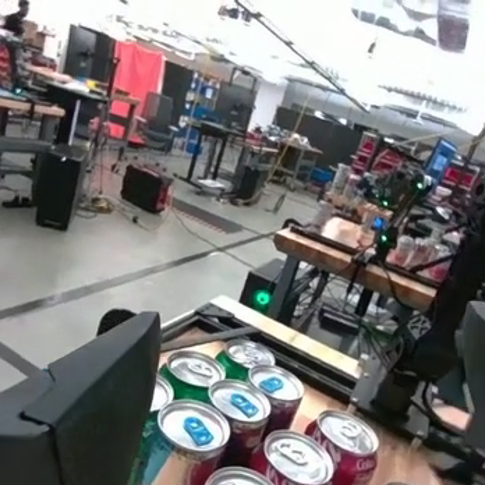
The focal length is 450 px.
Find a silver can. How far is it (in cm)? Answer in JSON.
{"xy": [194, 427], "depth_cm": 32.0}
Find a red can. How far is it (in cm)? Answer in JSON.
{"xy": [293, 462], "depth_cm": 33.4}
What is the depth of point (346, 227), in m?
2.273
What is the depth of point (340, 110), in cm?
544.0
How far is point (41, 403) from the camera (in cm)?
6.4
